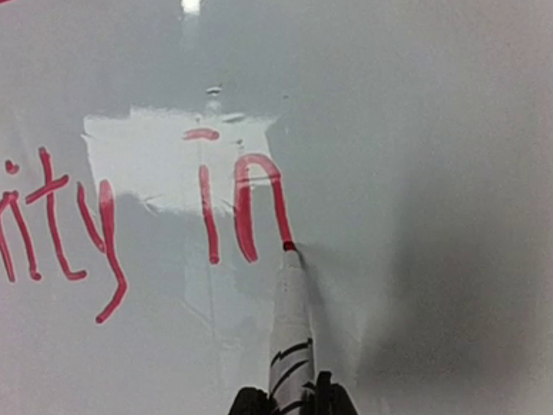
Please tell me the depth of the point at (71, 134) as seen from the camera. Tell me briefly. About 5.4 inches.
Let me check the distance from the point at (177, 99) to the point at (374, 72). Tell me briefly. Somewhere around 2.1 inches.
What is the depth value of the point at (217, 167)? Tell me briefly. The point at (217, 167) sits about 5.4 inches away.
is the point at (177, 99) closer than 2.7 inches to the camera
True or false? false
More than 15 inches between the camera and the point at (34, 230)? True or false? false
